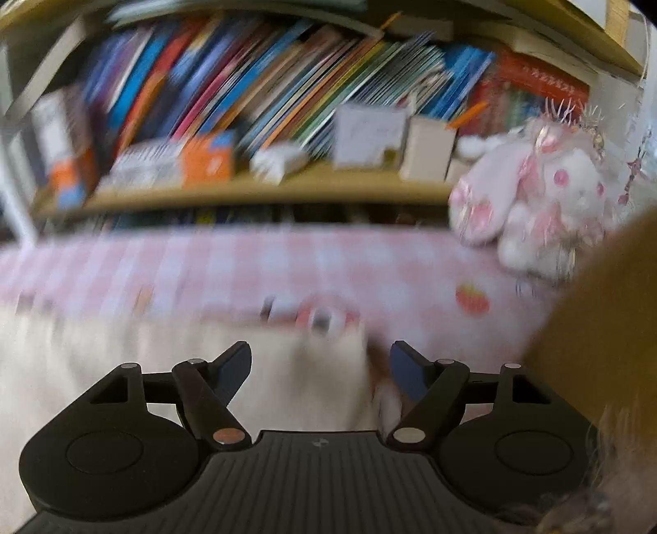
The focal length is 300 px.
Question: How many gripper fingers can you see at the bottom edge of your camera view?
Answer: There are two gripper fingers in view.

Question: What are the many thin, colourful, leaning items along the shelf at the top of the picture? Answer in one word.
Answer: Books

Question: distance from camera to the pink plush rabbit located at 534,206 (centimeters)?
Answer: approx. 26.0 cm

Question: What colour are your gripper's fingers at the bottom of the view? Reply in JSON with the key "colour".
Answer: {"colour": "black"}

Question: Tell me the distance from the viewpoint to the point at 175,77. (Unit: centimeters)
Answer: approx. 28.4 cm

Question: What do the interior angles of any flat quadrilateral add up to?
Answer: The interior angles of a flat quadrilateral add up to 360 degrees.

